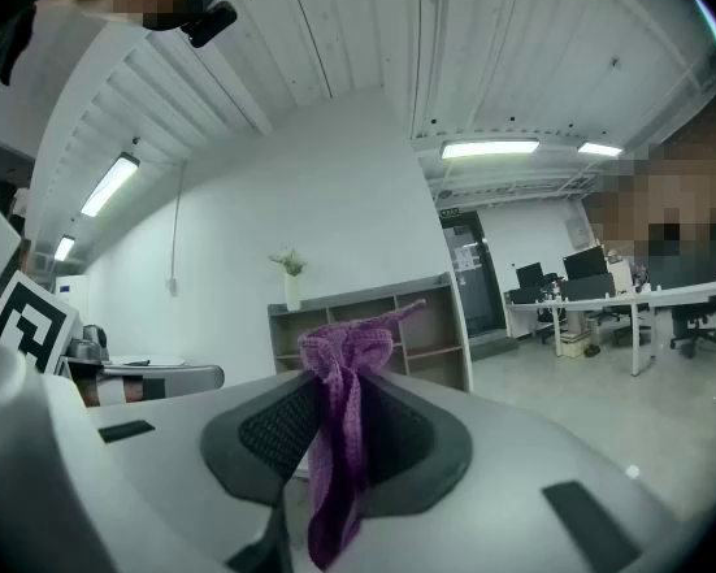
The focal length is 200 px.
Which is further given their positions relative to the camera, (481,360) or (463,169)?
(481,360)

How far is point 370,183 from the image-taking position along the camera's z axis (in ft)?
3.42

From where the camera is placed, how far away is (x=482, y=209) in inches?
133.64

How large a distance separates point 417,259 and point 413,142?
1.63 m

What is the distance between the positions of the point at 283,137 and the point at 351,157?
602 millimetres

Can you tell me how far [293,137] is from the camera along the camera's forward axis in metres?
1.15

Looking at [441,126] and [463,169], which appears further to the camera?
[463,169]

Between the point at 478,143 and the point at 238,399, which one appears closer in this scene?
the point at 238,399

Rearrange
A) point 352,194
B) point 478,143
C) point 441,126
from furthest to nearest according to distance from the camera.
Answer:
point 441,126, point 478,143, point 352,194

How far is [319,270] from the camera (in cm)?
103.2

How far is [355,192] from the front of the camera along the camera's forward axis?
104.8 centimetres

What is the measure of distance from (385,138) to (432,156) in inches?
52.76

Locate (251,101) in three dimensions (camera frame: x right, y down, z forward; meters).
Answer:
(-0.692, -1.233, 0.874)

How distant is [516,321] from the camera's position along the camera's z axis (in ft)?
10.33

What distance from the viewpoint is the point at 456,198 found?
10.430ft

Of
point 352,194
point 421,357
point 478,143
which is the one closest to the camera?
point 421,357

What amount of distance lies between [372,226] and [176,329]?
1579 mm

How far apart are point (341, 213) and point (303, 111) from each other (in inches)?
41.02

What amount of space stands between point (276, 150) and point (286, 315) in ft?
3.86

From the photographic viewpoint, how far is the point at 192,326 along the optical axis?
1.09m

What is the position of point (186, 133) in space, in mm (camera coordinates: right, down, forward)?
(-1465, -1317, 1030)

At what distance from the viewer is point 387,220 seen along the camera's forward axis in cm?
101.4

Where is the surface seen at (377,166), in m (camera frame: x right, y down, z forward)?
(0.127, -0.710, 1.049)
